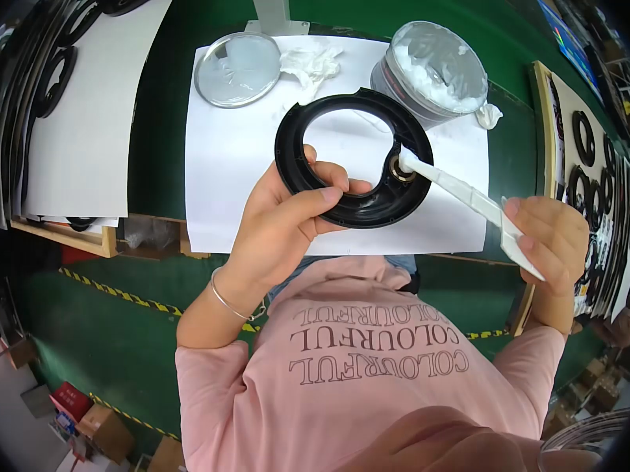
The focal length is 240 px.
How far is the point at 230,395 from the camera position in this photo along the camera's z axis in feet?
0.62

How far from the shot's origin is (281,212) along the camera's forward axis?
16.7cm

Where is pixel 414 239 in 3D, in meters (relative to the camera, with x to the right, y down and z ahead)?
(0.147, 0.006, 0.338)

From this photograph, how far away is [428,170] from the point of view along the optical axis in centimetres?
16.6

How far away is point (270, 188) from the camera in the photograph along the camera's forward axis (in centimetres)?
18.4

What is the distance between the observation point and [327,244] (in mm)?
339

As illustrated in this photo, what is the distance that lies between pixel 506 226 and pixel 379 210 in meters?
0.10

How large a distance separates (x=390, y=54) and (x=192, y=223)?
336 millimetres

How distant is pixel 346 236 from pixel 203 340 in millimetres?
240

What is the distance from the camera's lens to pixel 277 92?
28.7 cm

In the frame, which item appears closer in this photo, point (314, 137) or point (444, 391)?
point (444, 391)

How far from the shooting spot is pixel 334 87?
28.8cm

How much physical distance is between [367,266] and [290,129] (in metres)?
0.28

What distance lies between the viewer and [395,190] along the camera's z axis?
0.19m

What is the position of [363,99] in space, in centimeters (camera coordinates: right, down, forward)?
(4.6, -12.5, 19.3)

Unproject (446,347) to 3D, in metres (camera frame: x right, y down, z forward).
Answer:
(0.137, 0.115, 0.205)

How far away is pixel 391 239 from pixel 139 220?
0.91m

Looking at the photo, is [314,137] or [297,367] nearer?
[297,367]

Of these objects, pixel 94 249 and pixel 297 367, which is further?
pixel 94 249

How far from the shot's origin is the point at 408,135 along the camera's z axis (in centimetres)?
19.1

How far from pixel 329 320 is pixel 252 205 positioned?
139mm
